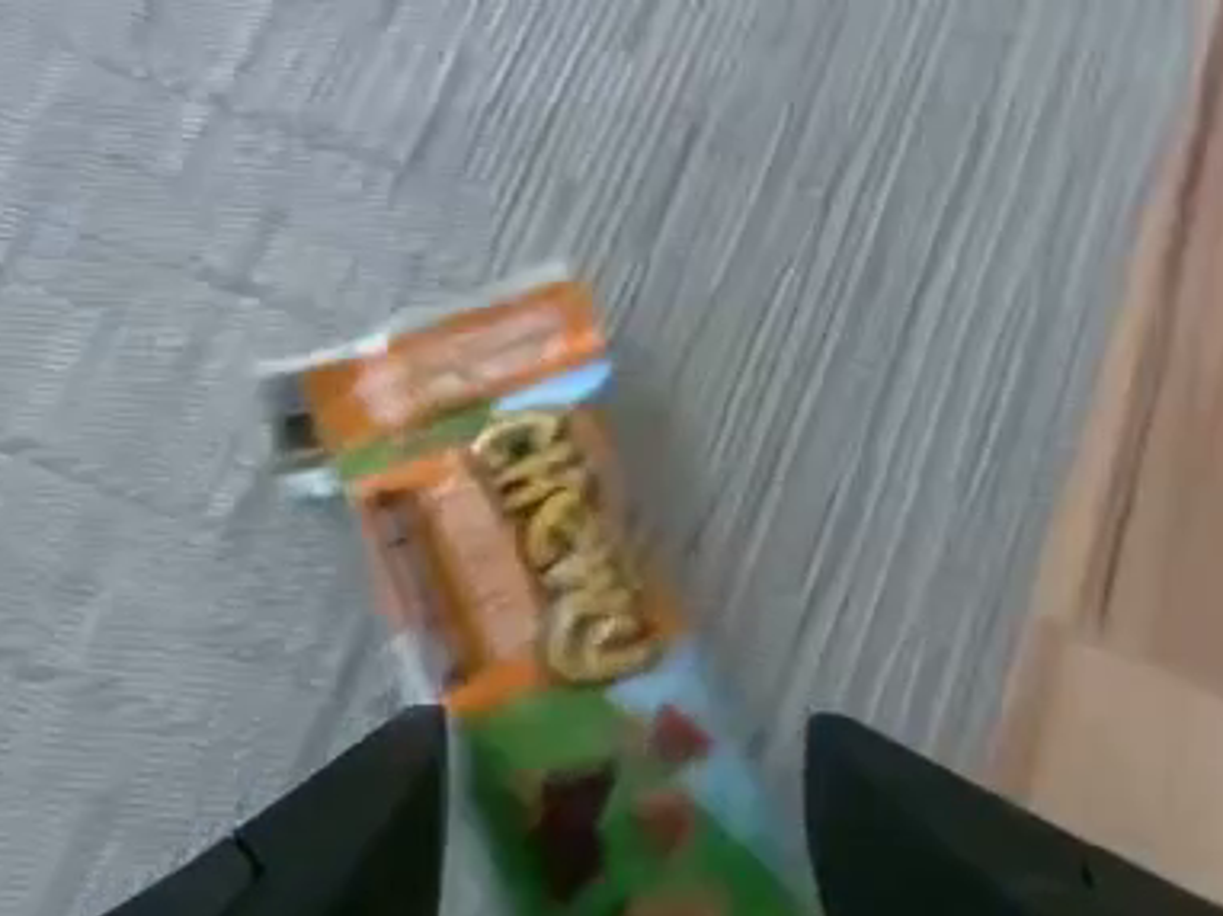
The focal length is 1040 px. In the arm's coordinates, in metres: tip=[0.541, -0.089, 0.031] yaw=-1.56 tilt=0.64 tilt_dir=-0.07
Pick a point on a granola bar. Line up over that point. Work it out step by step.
Granola bar: at (539, 642)
Spot straight below the gripper: (642, 768)
Offset right in the picture ≈ -0.012 m
Offset up in the picture ≈ 0.014 m
Picture right, in the arm's axes = (cos(yaw), sin(yaw)) = (cos(-1.56), sin(-1.56)) = (0.011, -1.000)
Picture up, in the arm's axes = (-sin(yaw), cos(yaw)) = (1.000, 0.011)
Move = offset right × picture right + offset up × picture up = -0.012 × (0.011, -1.000) + 0.014 × (1.000, 0.011) = (0.014, 0.012) m
Target = tip + move = (0.541, -0.089) + (0.014, 0.012) = (0.555, -0.077) m
Distance to move = √(0.014² + 0.012²) = 0.018 m
Lined up before the move (within 0.02 m)? 0.018 < 0.02, so yes
